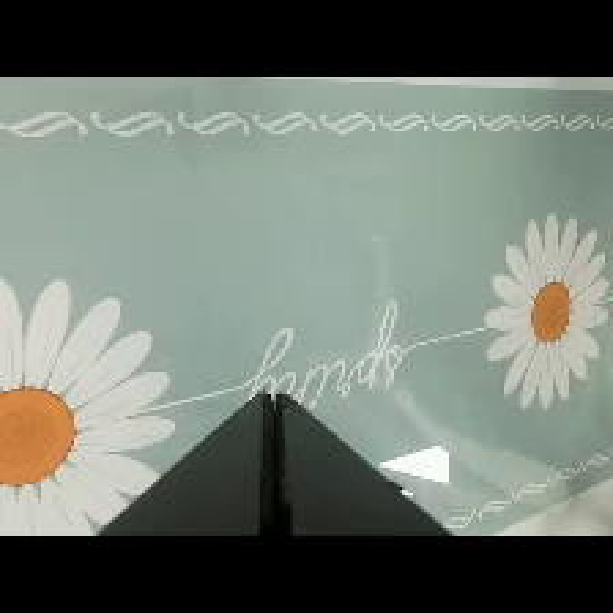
The depth of the spot at pixel 540,223 is 39.9 cm.
Seen from the camera, the spot at pixel 565,294 lies at a depth of 42.4 cm.
Depth comparison of the spot at pixel 433,181 and the spot at pixel 53,201: the farther is the spot at pixel 433,181.
The spot at pixel 53,201 and the spot at pixel 545,264 are 29.7 cm apart.
The camera is separated from the spot at pixel 433,337 by 36.3 cm.
The estimated distance from the spot at pixel 433,181 to the spot at pixel 540,223 is 9.4 cm.
